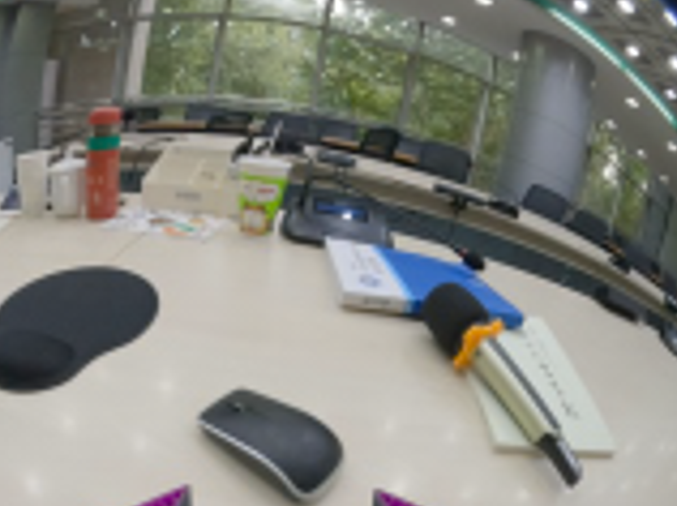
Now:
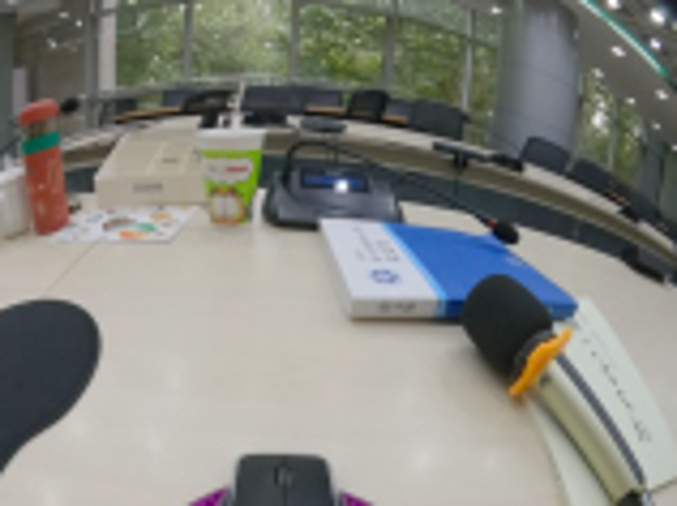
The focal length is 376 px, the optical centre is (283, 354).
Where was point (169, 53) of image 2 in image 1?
[195, 66]
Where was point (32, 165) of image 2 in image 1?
[95, 160]
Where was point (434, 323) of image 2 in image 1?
[404, 318]
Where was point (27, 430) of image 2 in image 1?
[103, 347]
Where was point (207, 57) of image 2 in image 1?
[231, 75]
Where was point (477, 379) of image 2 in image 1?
[430, 356]
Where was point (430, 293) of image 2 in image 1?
[401, 295]
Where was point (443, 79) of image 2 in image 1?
[458, 121]
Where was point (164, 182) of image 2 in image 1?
[203, 193]
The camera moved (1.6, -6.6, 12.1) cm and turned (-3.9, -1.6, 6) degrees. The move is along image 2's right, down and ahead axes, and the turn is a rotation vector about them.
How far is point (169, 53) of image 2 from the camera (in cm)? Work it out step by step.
Same point in image 1: (195, 66)
Lens distortion: too large to triangulate
Estimated depth ≈ 354.7 cm
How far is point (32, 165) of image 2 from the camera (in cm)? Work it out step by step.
Same point in image 1: (95, 160)
Lens distortion: too large to triangulate
Estimated depth ≈ 41.8 cm
